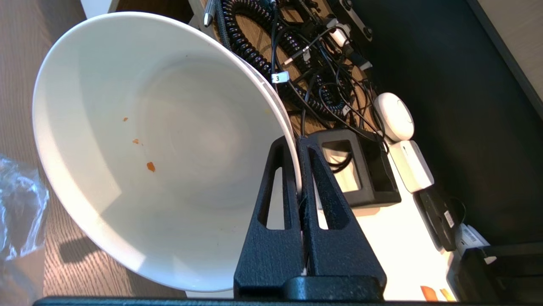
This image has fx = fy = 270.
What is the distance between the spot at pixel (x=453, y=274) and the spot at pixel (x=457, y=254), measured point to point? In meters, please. approx 0.052 meters
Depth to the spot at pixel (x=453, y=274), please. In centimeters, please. It's 46.0 centimeters away.
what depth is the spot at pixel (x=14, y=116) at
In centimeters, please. Somewhere near 52.8 centimeters.
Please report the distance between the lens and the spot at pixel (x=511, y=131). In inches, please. I'd estimate 18.6 inches.
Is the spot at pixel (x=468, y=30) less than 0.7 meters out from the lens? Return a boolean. True
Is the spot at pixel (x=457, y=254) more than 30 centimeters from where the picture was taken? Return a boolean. True
